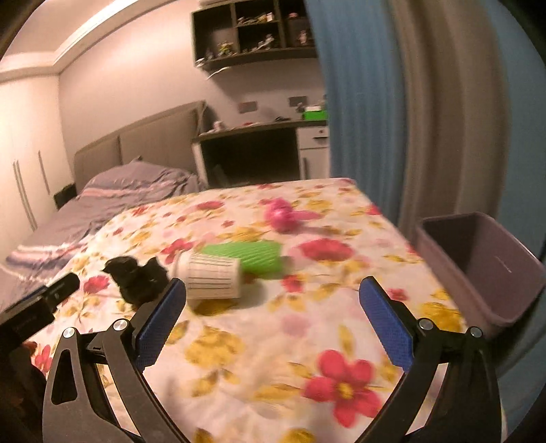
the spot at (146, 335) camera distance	6 centimeters.
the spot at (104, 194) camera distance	132 centimeters.
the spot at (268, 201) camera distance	53 centimeters.
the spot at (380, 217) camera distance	40 centimeters.
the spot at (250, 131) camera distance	130 centimeters.
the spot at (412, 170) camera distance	44 centimeters.
